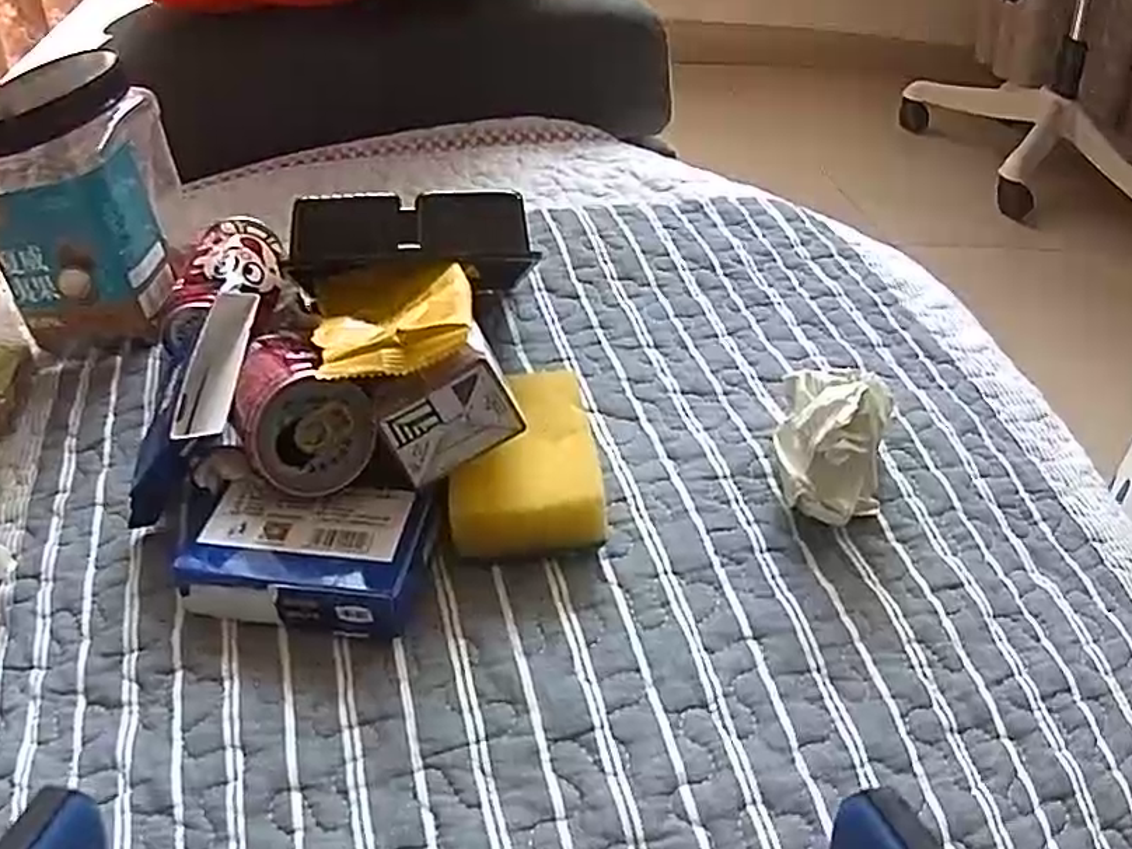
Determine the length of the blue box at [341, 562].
I'd guess 9.7 centimetres.
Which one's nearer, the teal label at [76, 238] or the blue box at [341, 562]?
That would be the blue box.
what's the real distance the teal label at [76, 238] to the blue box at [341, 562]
Around 23.6 centimetres.
